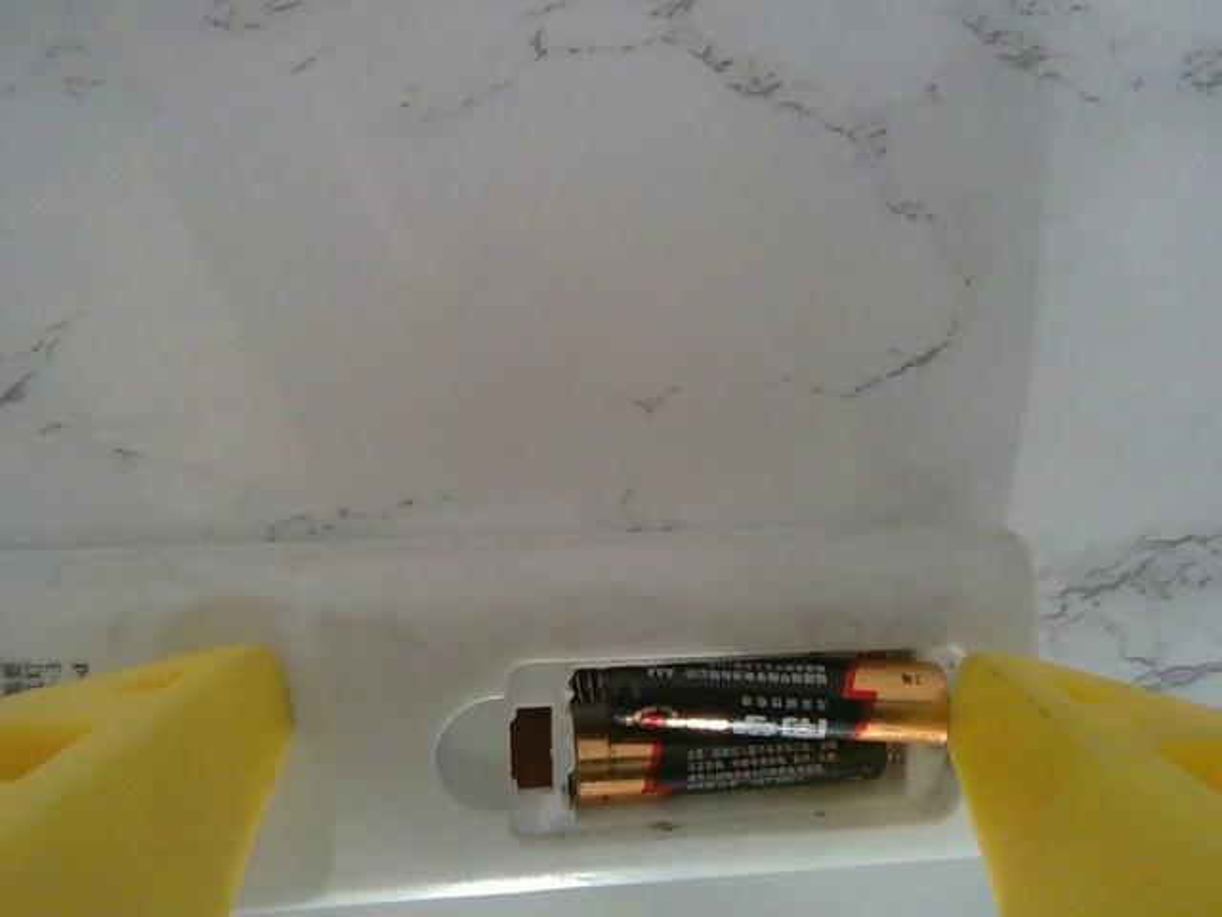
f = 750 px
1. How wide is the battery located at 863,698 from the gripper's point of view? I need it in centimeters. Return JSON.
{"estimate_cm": 1.0}
